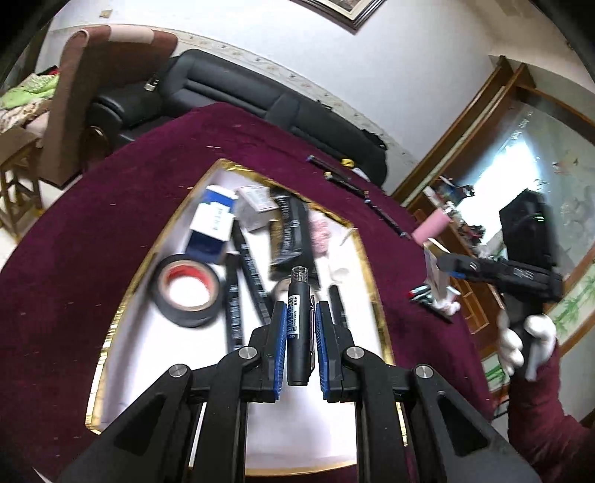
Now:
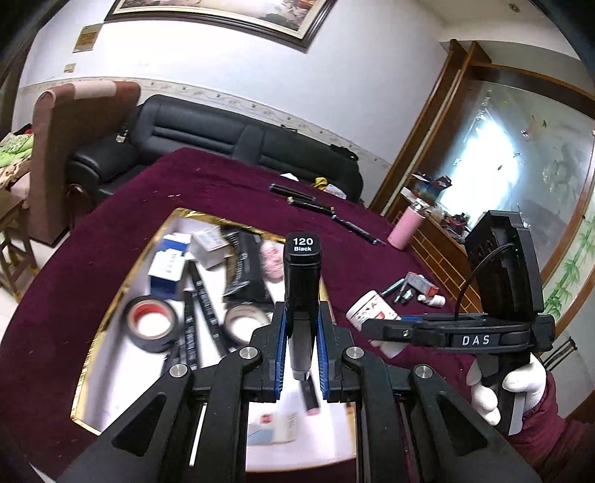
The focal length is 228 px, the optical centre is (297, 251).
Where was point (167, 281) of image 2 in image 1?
[213, 240]
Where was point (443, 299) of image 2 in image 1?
[457, 306]
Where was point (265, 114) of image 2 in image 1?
[302, 86]
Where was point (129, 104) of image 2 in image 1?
[163, 54]
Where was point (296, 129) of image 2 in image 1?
[331, 107]
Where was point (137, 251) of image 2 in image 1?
[173, 200]
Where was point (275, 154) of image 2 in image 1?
[306, 128]
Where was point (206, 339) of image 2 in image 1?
[251, 315]
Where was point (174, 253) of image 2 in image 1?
[221, 208]
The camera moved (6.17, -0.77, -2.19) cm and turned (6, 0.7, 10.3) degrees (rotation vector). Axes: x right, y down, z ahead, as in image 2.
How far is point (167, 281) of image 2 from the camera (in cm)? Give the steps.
In image 1: (213, 240)
Lens distortion: too large to triangulate
Depth by eye ≈ 21.1 cm
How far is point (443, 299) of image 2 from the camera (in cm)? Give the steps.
In image 1: (457, 306)
Lens distortion: too large to triangulate
Depth by eye ≈ 49.0 cm
